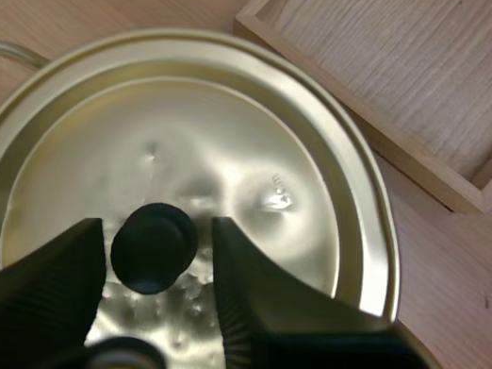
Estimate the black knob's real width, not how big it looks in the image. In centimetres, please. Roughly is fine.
3cm

